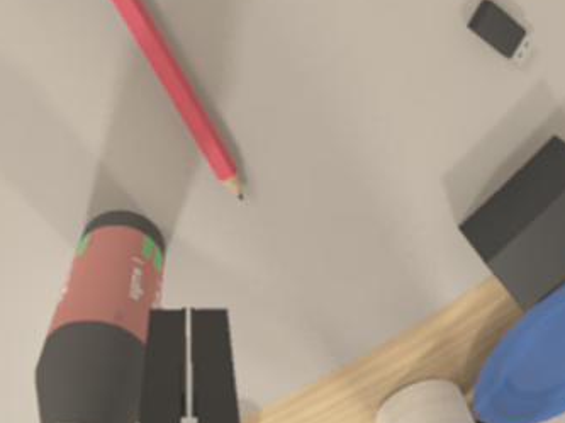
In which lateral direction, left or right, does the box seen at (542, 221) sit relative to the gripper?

right

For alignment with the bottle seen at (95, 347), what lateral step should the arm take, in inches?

left 1.3 inches

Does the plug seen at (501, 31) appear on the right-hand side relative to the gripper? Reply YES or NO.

YES

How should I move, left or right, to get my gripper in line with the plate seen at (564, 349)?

right

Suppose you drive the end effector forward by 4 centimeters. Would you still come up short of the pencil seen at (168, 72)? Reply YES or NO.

YES

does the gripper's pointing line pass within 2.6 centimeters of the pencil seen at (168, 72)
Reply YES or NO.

NO

